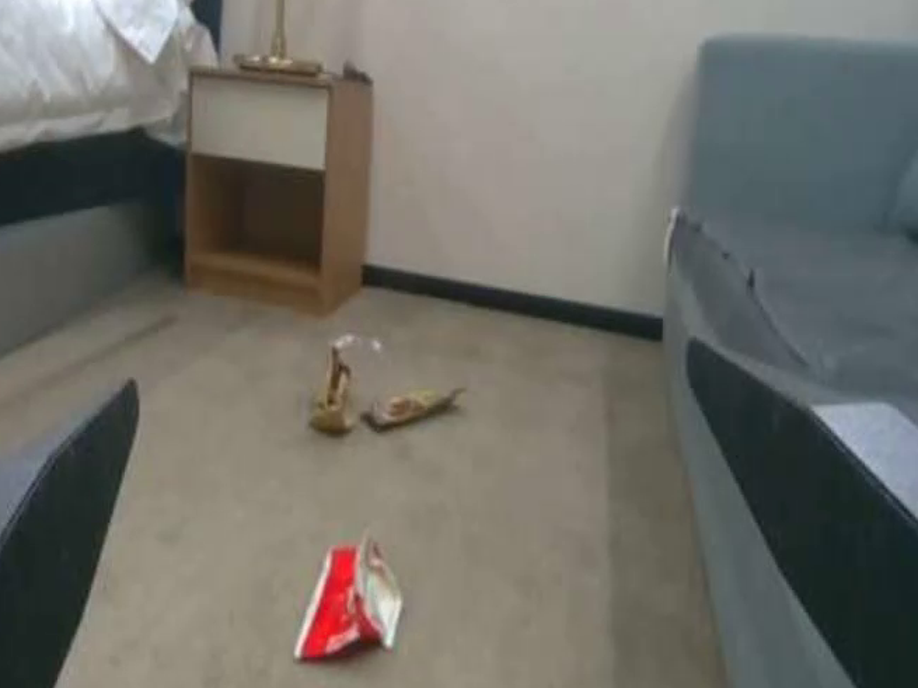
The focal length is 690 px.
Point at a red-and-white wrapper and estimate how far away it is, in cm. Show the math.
Position in the image: (358, 599)
Opposite edges: (342, 652), (375, 545)
Apparent size = √((375 - 342)² + (652 - 545)²) = 112 px
Physical size ≈ 12.1 cm
Distance = focal length × physical size / apparent size = 690 × 12.1 / 112 = 74.5 cm
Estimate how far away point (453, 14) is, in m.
1.836
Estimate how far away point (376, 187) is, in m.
1.975
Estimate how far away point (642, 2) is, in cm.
168.2
